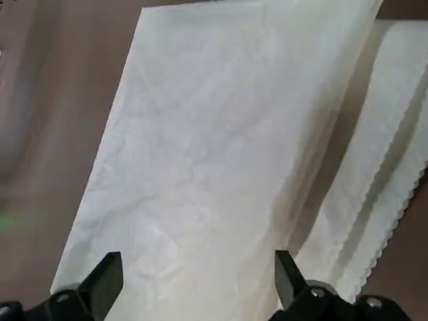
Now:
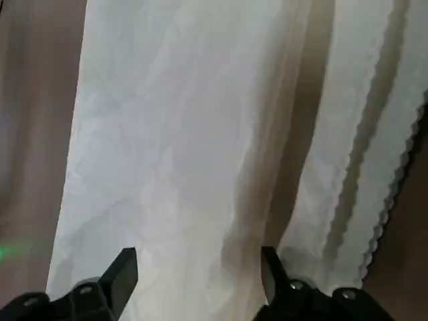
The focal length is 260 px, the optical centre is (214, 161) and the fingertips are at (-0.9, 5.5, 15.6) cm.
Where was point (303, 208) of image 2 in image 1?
[320, 229]
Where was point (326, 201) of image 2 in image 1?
[341, 226]
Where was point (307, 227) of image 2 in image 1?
[322, 243]
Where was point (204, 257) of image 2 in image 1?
[230, 256]
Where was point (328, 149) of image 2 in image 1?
[349, 187]
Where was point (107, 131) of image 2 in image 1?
[145, 132]
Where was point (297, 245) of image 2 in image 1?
[313, 256]
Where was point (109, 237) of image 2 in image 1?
[133, 227]
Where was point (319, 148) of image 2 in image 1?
[341, 184]
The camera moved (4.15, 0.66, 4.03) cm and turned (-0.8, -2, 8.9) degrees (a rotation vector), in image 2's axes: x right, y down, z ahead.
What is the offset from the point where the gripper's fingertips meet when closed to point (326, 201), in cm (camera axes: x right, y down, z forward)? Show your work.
Same point in image 1: (341, 226)
Lens distortion: small
Corrected for the turn = (341, 226) rotated by (0.8, 2, -8.9) degrees = (360, 202)
Shift in x = 360 - 326 = 34 px
Pixels from centre = 360 - 214 = 146 px
Depth = (focal length · move right - pixels from centre · move ahead) / shift = (260 · 4.15 - 146 · 4.03) / 34 = (1079 - 588.38) / 34 = 490.62 / 34 = 14.4 cm
Right of the camera = (x - centre x) · depth / focal length = (326 - 214) · 14.4 / 260 = 6.2 cm
Down from the camera = (y - centre y) · depth / focal length = (201 - 161) · 14.4 / 260 = 2.2 cm
Offset = (right, down, depth) - fingertips = (6.2, 2.2, 14.4) - (-0.9, 5.5, 15.6) = (7.1, -3.3, -1.2) cm
Would the fingertips close on that exact spot? no
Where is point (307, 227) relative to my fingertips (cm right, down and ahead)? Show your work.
Same point in image 1: (322, 243)
Lens distortion: small
Corrected for the turn = (322, 243) rotated by (0.8, 2, -8.9) degrees = (344, 222)
Shift in x = 344 - 307 = 37 px
Pixels from centre = 344 - 214 = 130 px
Depth = (focal length · move right - pixels from centre · move ahead) / shift = (260 · 4.15 - 130 · 4.03) / 37 = (1079 - 523.9) / 37 = 555.1 / 37 = 15.0 cm
Right of the camera = (x - centre x) · depth / focal length = (307 - 214) · 15.0 / 260 = 5.4 cm
Down from the camera = (y - centre y) · depth / focal length = (227 - 161) · 15.0 / 260 = 3.8 cm
Offset = (right, down, depth) - fingertips = (5.4, 3.8, 15.0) - (-0.9, 5.5, 15.6) = (6.3, -1.7, -0.6) cm
Would the fingertips close on that exact spot? no
